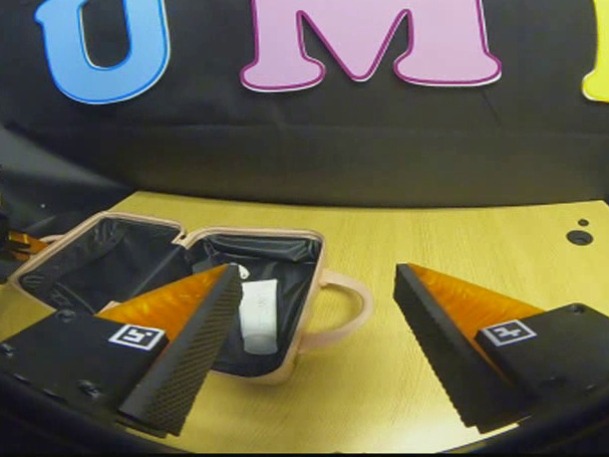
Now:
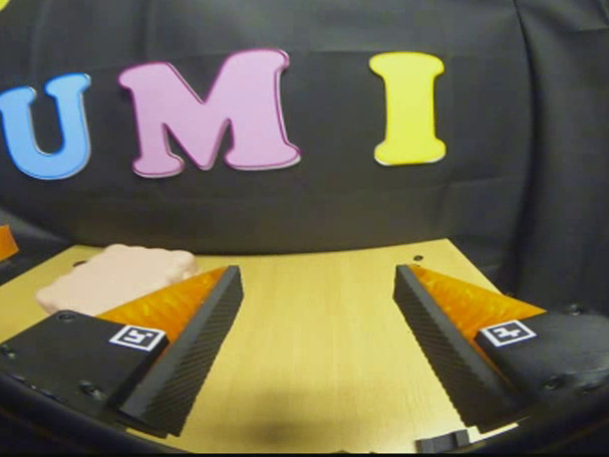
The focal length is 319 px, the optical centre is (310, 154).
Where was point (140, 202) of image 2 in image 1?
[246, 131]
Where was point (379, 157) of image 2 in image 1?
[586, 89]
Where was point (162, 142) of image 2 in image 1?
[294, 39]
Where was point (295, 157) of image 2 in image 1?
[495, 73]
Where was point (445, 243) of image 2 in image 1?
[604, 207]
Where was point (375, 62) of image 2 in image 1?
out of view
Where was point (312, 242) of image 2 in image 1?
[479, 194]
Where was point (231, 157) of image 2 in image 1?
[404, 65]
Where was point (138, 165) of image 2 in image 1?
[251, 74]
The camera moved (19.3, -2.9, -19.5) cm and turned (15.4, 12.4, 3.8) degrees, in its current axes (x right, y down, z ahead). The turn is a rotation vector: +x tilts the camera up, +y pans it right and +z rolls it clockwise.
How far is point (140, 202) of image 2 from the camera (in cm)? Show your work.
Same point in image 1: (246, 131)
Lens distortion: too large to triangulate
Depth by eye ≈ 65.4 cm
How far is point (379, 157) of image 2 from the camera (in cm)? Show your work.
Same point in image 1: (586, 89)
Lens distortion: too large to triangulate
Depth by eye ≈ 67.1 cm
